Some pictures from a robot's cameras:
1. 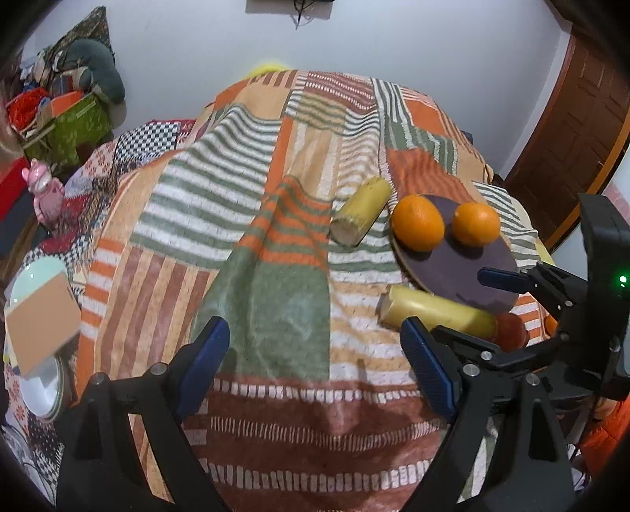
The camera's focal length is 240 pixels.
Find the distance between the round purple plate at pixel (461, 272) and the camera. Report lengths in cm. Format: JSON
{"result_cm": 24.7}
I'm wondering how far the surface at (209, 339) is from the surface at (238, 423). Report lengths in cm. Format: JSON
{"result_cm": 9.2}
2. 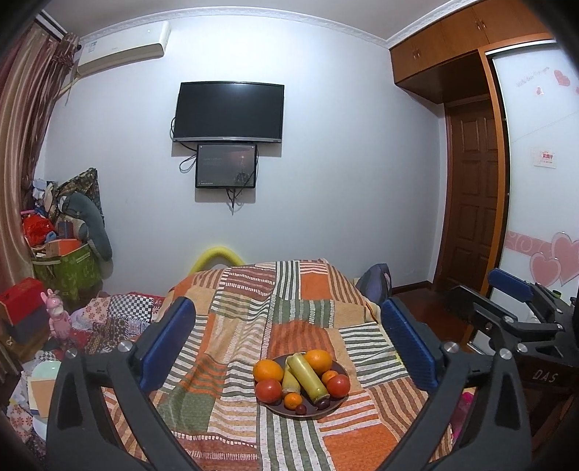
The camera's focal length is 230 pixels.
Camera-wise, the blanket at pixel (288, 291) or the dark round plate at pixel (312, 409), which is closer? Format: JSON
{"result": "dark round plate"}
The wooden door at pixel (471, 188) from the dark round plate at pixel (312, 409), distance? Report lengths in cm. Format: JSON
{"result_cm": 219.4}
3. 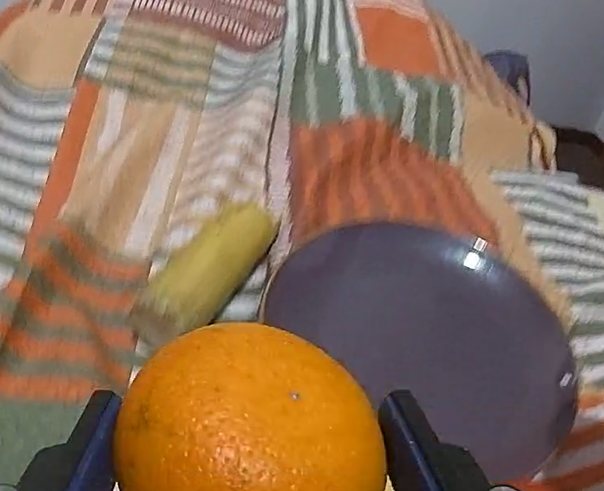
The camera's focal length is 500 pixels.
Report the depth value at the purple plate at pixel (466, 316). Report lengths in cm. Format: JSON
{"result_cm": 30.3}
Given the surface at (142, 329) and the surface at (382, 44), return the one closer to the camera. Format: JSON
{"result": "surface at (142, 329)"}
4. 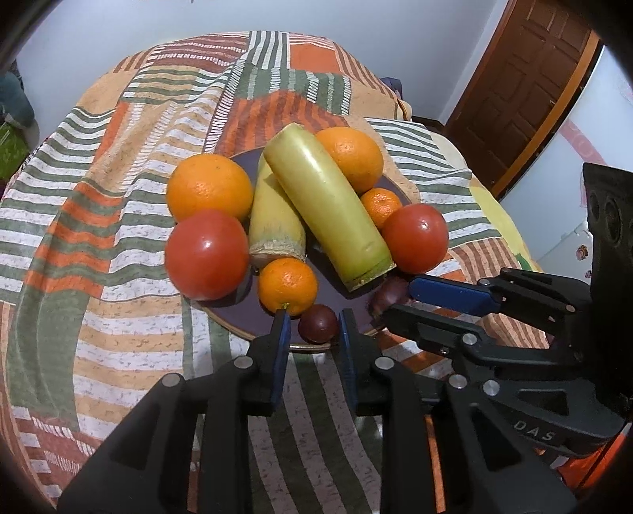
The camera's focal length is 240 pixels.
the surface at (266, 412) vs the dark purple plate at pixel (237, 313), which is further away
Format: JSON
{"result": "dark purple plate at pixel (237, 313)"}
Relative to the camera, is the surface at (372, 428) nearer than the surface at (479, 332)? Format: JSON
{"result": false}
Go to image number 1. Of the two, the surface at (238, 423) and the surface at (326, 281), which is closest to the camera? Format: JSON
{"result": "surface at (238, 423)"}
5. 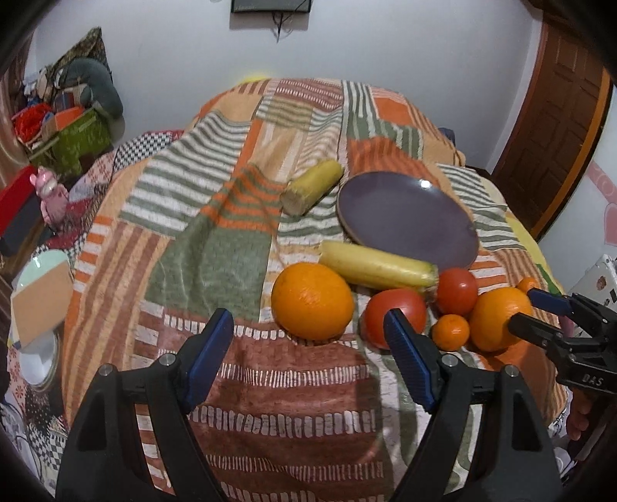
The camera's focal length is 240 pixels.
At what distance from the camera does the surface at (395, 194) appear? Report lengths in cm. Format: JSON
{"result_cm": 31.6}
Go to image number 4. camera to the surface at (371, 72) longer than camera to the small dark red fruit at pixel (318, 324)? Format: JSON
{"result": true}
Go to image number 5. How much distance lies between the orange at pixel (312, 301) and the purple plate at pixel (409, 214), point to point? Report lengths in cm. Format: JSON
{"result_cm": 20.7}
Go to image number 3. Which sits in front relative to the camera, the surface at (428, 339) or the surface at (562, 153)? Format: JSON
{"result": "surface at (428, 339)"}
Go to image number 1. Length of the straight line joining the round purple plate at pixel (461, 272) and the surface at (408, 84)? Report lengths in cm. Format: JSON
{"result_cm": 139.4}
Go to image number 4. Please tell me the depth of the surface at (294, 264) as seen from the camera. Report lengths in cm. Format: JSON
{"result_cm": 13.2}
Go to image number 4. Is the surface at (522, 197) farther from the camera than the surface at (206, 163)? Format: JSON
{"result": true}
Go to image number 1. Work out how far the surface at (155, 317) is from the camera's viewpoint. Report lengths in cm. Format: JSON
{"result_cm": 16.6}
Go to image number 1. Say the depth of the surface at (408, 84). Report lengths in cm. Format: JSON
{"result_cm": 110.2}
